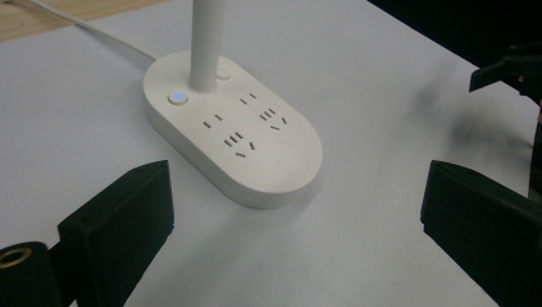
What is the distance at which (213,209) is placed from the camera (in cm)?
22.1

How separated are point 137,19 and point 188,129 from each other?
199 millimetres

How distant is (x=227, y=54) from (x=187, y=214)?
0.205m

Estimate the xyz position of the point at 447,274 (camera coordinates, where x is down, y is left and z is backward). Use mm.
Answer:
(106, -154, -240)

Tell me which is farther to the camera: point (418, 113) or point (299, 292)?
point (418, 113)

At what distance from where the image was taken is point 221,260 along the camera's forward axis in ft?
0.658

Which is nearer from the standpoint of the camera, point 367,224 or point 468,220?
point 468,220

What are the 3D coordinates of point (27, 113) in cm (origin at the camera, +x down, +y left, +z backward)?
(-3.3, 20.0, -22.8)

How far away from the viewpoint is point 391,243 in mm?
244

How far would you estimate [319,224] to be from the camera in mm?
237

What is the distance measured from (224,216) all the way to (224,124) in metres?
0.075

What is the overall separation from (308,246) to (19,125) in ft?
0.816

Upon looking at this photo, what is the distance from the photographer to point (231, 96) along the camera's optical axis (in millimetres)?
253

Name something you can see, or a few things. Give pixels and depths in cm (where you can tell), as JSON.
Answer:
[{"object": "white cable", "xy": [96, 28]}, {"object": "lit blue button", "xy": [178, 97], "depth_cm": 23.4}]

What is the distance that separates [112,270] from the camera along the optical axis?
63mm

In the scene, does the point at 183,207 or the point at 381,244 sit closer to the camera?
the point at 183,207

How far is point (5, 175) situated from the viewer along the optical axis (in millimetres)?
197

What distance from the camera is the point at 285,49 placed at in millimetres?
369
